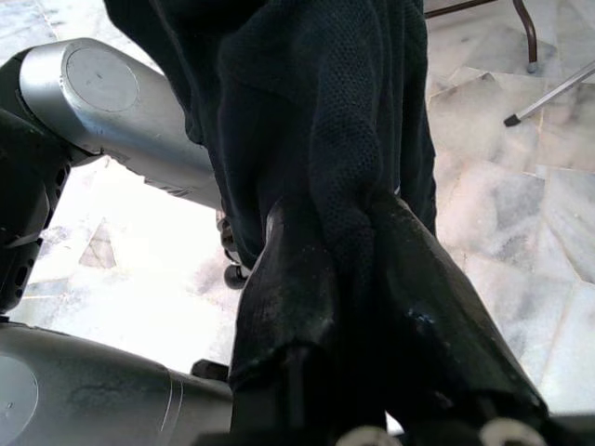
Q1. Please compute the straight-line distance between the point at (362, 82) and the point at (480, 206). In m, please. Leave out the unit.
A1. 0.950

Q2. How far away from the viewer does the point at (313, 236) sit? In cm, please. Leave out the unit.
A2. 6.3

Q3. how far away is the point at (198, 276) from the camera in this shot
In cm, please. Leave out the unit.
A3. 90.5

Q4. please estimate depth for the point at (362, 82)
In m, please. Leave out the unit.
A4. 0.069

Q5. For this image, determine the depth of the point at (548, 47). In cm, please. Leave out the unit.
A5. 110.3

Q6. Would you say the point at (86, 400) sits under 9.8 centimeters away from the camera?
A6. No.

